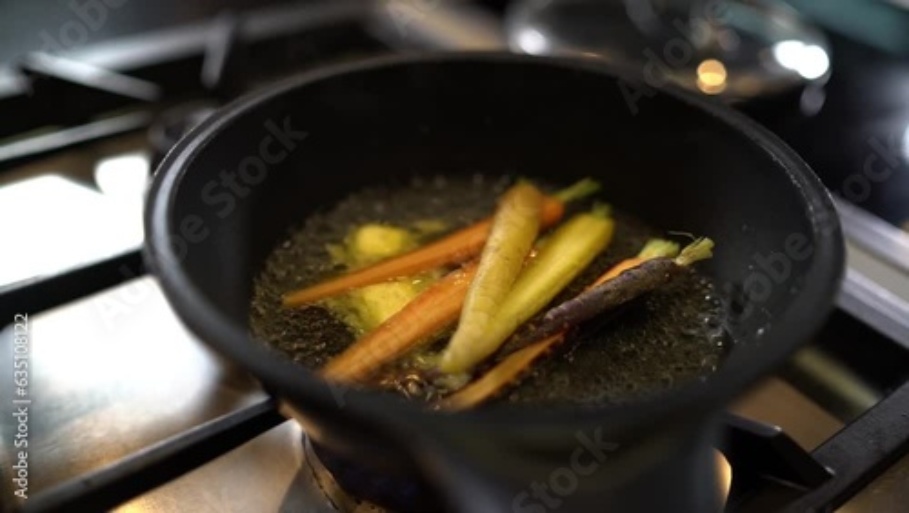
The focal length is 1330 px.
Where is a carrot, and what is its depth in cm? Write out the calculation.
Position in the image: (435, 251)
Edges: (289, 306), (599, 186)
Apparent span = sqrt((599 - 289)^2 + (306 - 186)^2) = 332 px
Real span: about 14.0 cm
Depth = focal length * real span / apparent span = 1330 * 14.0 / 332 = 56.1 cm
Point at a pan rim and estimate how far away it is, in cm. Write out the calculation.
Position in the image: (488, 417)
Edges: (144, 253), (837, 286)
Apparent span = sqrt((837 - 144)^2 + (286 - 253)^2) = 694 px
Real span: about 22.0 cm
Depth = focal length * real span / apparent span = 1330 * 22.0 / 694 = 42.2 cm
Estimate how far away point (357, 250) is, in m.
0.578
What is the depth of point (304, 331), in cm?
52.9
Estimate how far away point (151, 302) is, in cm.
58.0
